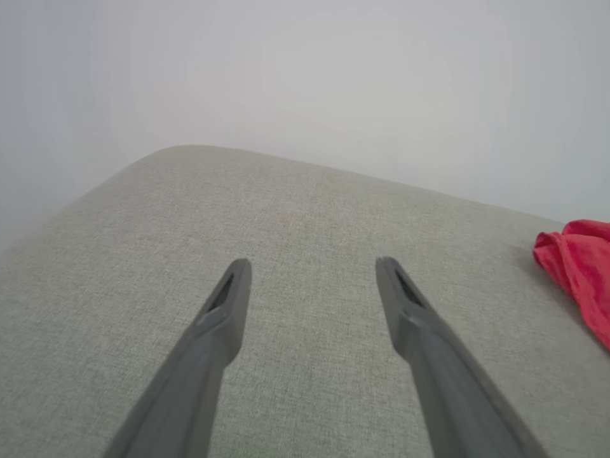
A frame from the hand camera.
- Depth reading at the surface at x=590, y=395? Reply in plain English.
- Depth: 0.20m.
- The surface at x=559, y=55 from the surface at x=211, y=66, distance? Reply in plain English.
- Around 0.58m.
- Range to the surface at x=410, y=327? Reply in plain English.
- Approximately 0.08m.
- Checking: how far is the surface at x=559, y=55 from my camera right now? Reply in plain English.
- Approximately 0.46m.
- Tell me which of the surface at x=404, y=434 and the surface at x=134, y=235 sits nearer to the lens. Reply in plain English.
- Should be the surface at x=404, y=434.
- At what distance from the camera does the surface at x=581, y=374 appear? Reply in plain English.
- It's 0.21m away.
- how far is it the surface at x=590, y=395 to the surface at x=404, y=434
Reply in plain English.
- approx 0.14m
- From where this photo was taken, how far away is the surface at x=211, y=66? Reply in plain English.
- Estimated at 0.53m.
